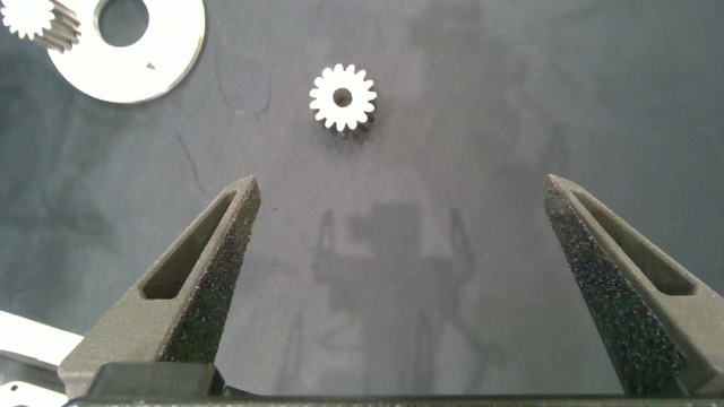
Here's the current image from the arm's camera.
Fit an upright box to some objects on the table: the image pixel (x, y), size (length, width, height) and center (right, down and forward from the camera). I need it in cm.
1. small white gear: [342, 97], [4.8, 4.7, 3.2], [-1.3, -7.9, 29.1] cm

